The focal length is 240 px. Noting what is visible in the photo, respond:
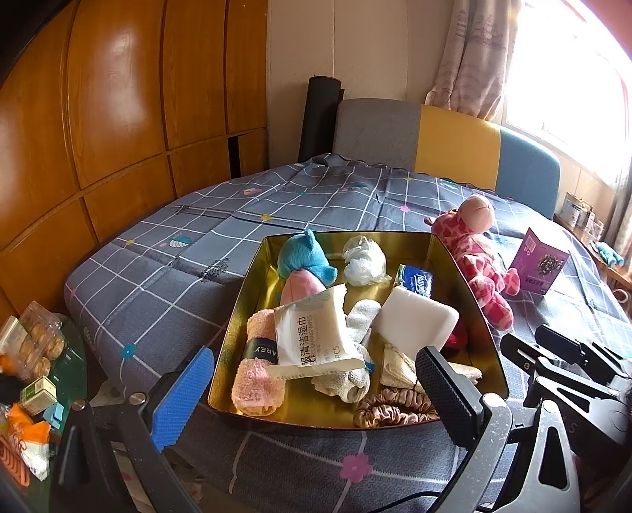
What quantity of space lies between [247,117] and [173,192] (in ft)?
1.972

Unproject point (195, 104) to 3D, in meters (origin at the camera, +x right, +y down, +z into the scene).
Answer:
(-0.488, -0.705, 0.728)

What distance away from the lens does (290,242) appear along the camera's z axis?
1.030 feet

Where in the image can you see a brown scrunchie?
(395, 410)

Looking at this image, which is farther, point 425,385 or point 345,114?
point 345,114

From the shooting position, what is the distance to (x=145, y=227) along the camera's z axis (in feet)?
1.819

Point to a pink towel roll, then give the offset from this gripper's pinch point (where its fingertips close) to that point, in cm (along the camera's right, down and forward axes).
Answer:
(257, 379), offset (-5.0, 5.8, 6.9)

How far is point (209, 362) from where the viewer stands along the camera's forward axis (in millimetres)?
98

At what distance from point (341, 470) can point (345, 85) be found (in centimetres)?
143.6

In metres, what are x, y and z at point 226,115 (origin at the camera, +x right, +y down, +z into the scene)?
(-0.416, -0.761, 0.919)

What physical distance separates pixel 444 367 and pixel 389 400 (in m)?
0.143

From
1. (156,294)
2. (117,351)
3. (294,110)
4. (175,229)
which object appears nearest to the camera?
(117,351)

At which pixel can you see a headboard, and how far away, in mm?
(454,142), 775 mm

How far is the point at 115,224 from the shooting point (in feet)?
1.933

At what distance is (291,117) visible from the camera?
1.189 metres

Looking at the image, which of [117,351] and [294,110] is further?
[294,110]

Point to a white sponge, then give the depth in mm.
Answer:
[415, 322], 209 mm

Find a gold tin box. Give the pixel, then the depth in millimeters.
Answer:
(253, 284), 317 millimeters

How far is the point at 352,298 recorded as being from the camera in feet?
1.057

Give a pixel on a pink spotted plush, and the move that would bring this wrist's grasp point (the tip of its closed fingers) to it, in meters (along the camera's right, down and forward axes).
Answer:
(478,261), offset (0.232, -0.055, 0.154)

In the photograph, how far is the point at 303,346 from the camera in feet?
0.698

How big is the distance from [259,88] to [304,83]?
254mm

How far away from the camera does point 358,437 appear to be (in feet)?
0.620
